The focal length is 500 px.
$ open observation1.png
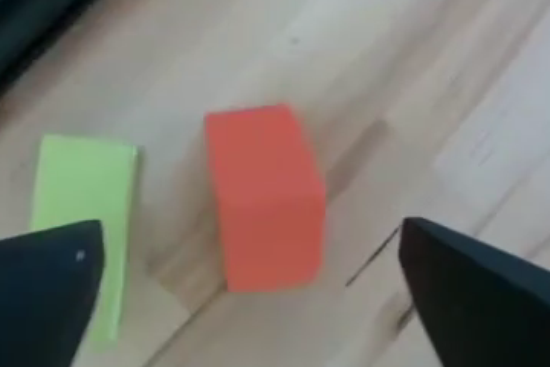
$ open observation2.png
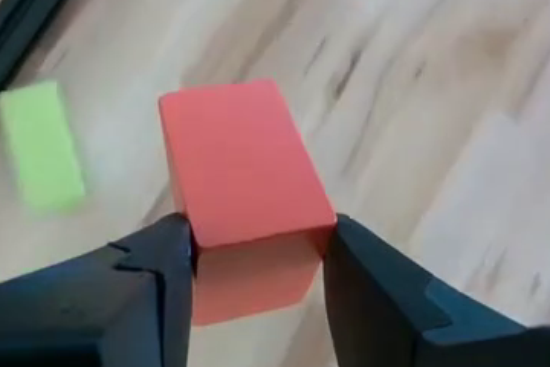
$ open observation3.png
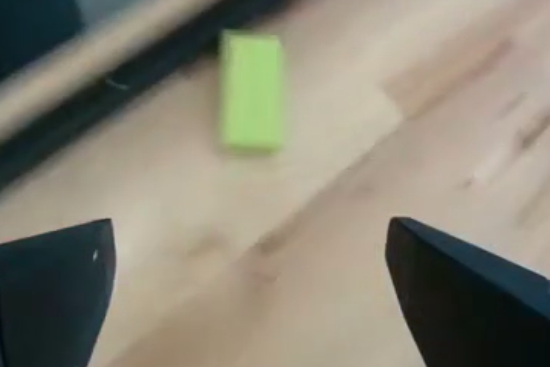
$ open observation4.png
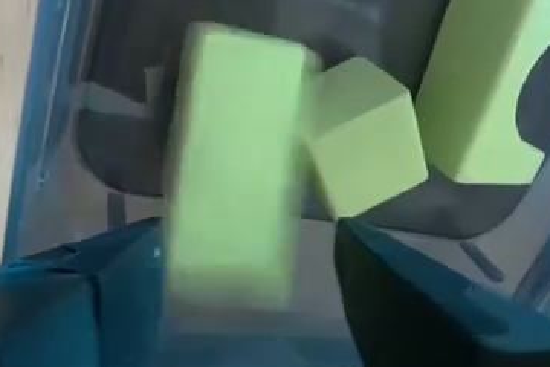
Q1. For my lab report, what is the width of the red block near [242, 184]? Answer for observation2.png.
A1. 31 millimetres

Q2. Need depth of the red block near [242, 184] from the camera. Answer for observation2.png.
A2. 107 millimetres

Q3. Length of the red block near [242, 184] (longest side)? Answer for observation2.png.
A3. 55 millimetres

